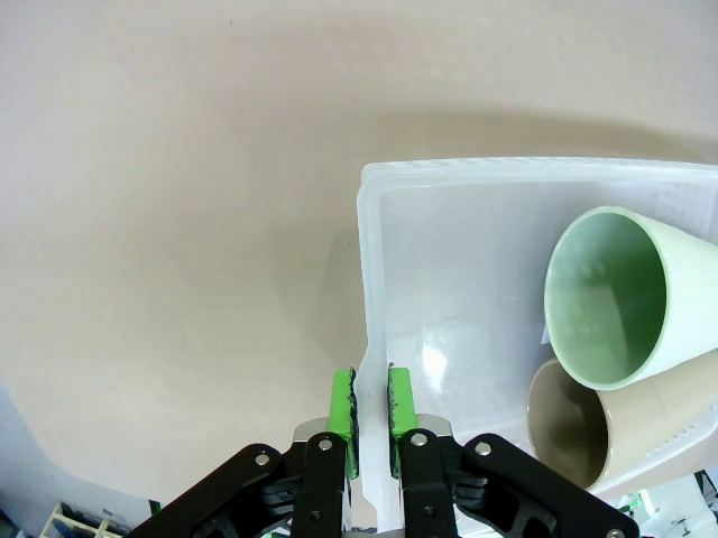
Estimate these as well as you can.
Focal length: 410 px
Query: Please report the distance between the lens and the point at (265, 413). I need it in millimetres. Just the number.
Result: 290
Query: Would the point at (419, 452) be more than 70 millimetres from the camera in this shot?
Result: Yes
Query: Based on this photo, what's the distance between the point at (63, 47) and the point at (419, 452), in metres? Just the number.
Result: 0.272
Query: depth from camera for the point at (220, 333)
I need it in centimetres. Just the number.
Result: 25.0
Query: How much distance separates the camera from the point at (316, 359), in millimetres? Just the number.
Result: 272
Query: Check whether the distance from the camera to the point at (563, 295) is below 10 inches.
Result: Yes
